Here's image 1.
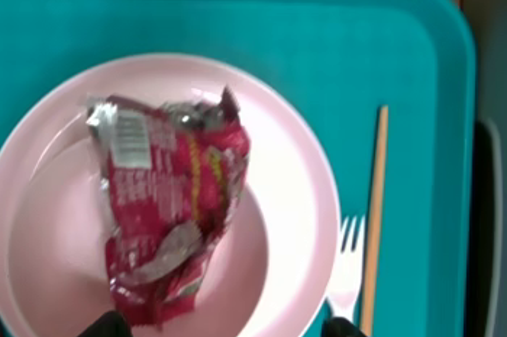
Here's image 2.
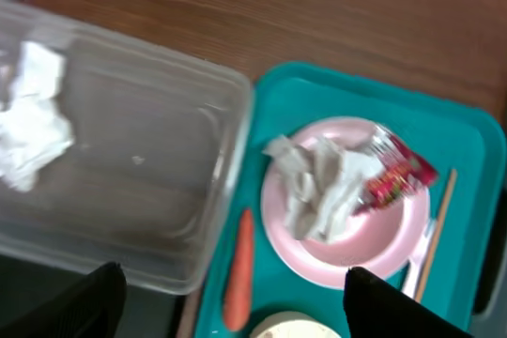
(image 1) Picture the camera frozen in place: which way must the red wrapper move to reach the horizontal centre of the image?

right

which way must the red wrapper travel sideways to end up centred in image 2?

left

